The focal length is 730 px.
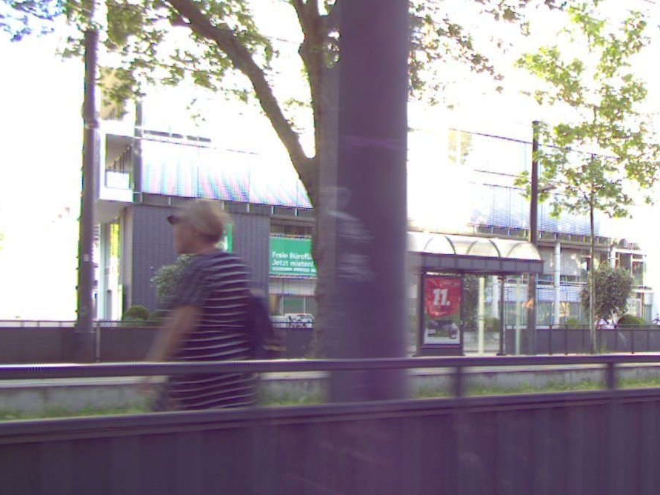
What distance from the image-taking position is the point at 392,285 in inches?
99.5

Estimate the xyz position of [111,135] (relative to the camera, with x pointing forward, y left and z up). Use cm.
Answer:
(3957, 1100, 542)

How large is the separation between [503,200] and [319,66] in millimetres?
46814

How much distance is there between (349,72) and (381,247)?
1.88 feet

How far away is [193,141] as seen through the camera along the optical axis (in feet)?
129

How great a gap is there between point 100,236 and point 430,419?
41.4 metres

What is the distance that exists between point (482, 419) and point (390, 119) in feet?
22.8

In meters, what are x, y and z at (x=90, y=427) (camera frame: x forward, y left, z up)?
(8.47, 2.68, -1.96)

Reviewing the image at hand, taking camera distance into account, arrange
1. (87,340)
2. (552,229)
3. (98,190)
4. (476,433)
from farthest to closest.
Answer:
(552,229) → (98,190) → (87,340) → (476,433)

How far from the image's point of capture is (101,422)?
8.28m

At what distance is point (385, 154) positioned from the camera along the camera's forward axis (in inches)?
98.9

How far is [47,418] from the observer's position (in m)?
9.06

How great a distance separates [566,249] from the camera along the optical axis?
52.5m

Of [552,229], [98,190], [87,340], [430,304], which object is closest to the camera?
[87,340]

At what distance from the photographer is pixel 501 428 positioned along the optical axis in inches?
323

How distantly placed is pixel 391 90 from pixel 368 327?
778 millimetres

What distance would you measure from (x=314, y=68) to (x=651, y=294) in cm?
5917

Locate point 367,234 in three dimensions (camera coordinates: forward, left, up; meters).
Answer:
(2.48, -0.13, 0.04)

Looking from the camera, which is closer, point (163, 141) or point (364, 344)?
point (364, 344)

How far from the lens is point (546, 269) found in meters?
51.6

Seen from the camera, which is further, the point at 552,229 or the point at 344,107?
the point at 552,229

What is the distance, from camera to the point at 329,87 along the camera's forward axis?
99.3 inches

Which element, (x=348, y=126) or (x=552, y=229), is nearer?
(x=348, y=126)
